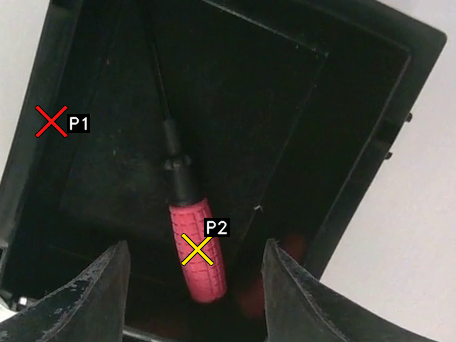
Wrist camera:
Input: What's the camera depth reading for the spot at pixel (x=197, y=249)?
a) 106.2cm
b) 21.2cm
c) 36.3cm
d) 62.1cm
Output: b
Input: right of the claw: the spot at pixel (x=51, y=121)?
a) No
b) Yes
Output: a
